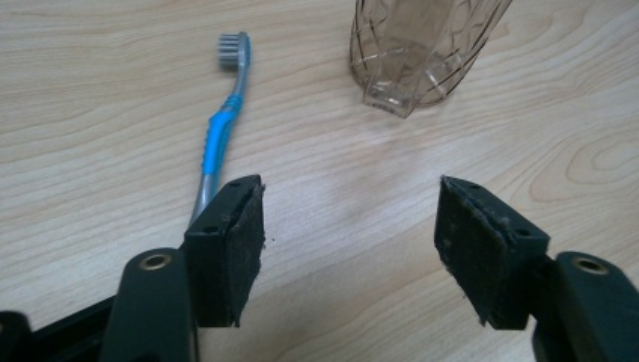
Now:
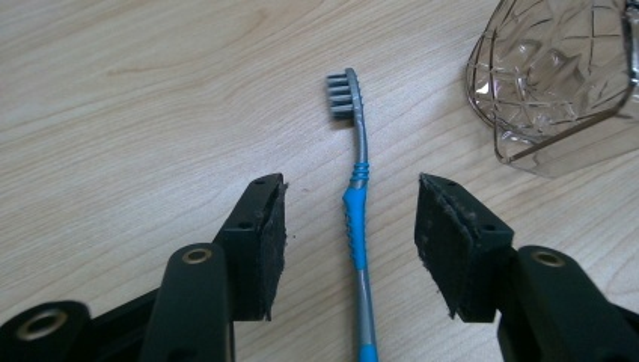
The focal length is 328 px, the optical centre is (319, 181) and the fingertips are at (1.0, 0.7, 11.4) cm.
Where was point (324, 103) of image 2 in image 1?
[217, 59]
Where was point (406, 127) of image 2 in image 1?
[289, 83]
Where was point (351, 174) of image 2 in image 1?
[223, 102]
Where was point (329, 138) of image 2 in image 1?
[213, 83]
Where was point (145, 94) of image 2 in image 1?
[43, 32]
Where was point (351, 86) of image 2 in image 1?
[240, 42]
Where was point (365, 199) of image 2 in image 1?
[230, 122]
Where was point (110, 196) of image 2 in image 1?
out of view
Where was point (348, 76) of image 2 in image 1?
[240, 35]
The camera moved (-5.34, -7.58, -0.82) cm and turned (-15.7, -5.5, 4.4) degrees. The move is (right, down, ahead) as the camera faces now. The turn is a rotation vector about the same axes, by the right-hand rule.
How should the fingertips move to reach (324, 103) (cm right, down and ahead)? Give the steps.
In image 1: (217, 59)
Lens distortion: small
Corrected for the turn = (217, 59) rotated by (15.7, 5.5, -4.4) degrees = (224, -44)
Parallax in y = -44 - 103 = -147 px
Pixels from centre = -44 - 181 = -225 px
Depth = (focal length * move down - pixels from centre * move ahead) / parallax = (328 * (-7.58) - (-225) * (-0.82)) / (-147) = (-2486.24 - 184.5) / (-147) = -2670.74 / (-147) = 18.2 cm
Right of the camera = (x - centre x) * depth / focal length = (324 - 319) * 18.2 / 328 = 0.3 cm
Down from the camera = (y - centre y) * depth / focal length = (103 - 181) * 18.2 / 328 = -4.3 cm
Offset = (right, down, depth) - fingertips = (0.3, -4.3, 18.2) - (1.0, 0.7, 11.4) = (-0.7, -5.0, 6.8) cm
Would the fingertips close on that exact spot? no
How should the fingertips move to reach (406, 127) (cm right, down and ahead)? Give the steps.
In image 1: (289, 83)
Lens distortion: small
Corrected for the turn = (289, 83) rotated by (15.7, 5.5, -4.4) degrees = (307, -24)
Parallax in y = -24 - 127 = -151 px
Pixels from centre = -24 - 181 = -205 px
Depth = (focal length * move down - pixels from centre * move ahead) / parallax = (328 * (-7.58) - (-205) * (-0.82)) / (-151) = (-2486.24 - 168.1) / (-151) = -2654.34 / (-151) = 17.6 cm
Right of the camera = (x - centre x) * depth / focal length = (406 - 319) * 17.6 / 328 = 4.7 cm
Down from the camera = (y - centre y) * depth / focal length = (127 - 181) * 17.6 / 328 = -2.9 cm
Offset = (right, down, depth) - fingertips = (4.7, -2.9, 17.6) - (1.0, 0.7, 11.4) = (3.7, -3.6, 6.2) cm
Would the fingertips close on that exact spot? no
